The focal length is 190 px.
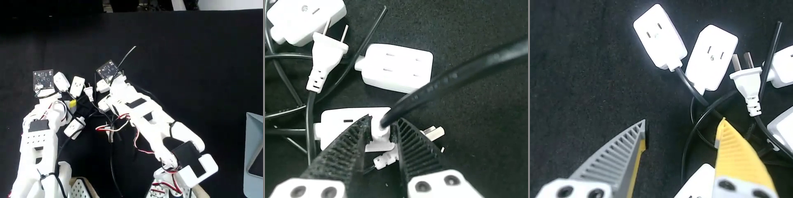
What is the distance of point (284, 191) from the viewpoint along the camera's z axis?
0.229 feet

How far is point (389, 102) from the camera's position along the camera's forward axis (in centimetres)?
14.2

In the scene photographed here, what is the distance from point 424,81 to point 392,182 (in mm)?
75

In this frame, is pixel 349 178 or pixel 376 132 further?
pixel 376 132

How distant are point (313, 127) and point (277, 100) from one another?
0.122 feet

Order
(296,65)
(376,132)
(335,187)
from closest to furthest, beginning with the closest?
1. (335,187)
2. (376,132)
3. (296,65)

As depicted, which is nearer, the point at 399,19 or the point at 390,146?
the point at 390,146

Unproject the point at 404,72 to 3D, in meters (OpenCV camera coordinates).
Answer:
(0.007, -0.016, 0.125)

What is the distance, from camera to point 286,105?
13.5 cm

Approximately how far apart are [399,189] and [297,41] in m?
0.127

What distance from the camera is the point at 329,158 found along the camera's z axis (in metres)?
0.090

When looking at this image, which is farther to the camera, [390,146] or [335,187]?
[390,146]

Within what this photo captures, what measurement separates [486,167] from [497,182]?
0.045 feet

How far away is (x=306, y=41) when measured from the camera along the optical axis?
0.135m

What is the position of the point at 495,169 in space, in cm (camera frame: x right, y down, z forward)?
(7.8, 5.6, 14.3)

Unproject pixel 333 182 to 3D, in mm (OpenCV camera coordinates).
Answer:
(-24, 34, 75)

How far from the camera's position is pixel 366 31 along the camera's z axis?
147mm

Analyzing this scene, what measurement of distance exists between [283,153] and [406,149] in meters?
0.090

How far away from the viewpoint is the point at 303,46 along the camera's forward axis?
140 mm

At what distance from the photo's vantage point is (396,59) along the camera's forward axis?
125mm

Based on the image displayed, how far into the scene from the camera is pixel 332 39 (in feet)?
0.400

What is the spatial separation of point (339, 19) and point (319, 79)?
4.6cm

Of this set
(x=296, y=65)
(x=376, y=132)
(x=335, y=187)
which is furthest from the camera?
(x=296, y=65)
